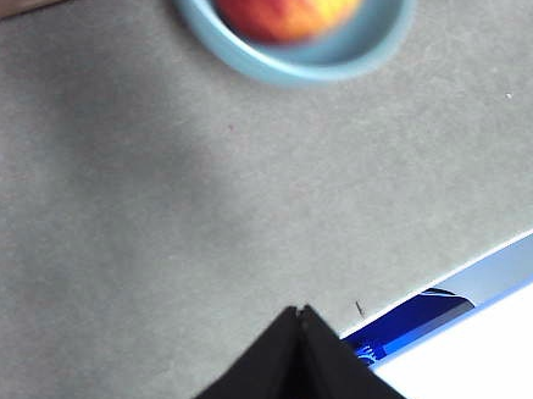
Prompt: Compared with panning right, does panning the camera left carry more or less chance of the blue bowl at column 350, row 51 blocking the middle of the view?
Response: Less.

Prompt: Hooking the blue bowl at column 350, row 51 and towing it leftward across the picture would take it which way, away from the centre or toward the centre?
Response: Toward the centre.

